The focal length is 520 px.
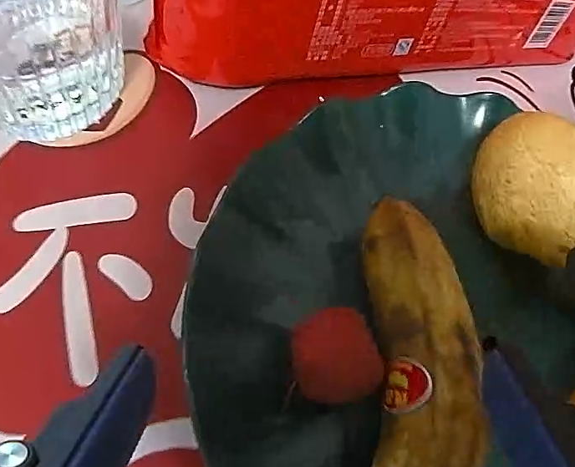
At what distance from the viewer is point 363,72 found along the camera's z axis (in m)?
0.252

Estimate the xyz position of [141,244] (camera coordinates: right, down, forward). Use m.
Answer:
(-0.059, 0.005, 0.203)

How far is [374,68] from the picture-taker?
251mm

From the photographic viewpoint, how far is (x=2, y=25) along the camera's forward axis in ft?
0.532

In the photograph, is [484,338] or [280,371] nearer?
[280,371]

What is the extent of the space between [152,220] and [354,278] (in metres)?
0.086

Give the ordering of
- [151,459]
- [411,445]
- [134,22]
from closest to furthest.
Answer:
[411,445] → [151,459] → [134,22]

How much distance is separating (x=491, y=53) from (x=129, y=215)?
0.217 meters

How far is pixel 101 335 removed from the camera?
0.599ft

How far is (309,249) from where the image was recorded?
195mm

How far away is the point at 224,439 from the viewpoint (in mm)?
149

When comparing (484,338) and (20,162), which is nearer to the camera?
(484,338)

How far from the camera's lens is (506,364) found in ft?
0.334

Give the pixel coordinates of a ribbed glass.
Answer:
[37,29]

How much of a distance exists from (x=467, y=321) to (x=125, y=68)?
203 millimetres

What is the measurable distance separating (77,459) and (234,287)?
104 mm

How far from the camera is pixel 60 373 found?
173mm

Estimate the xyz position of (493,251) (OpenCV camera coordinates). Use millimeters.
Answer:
(89, 8, 211)
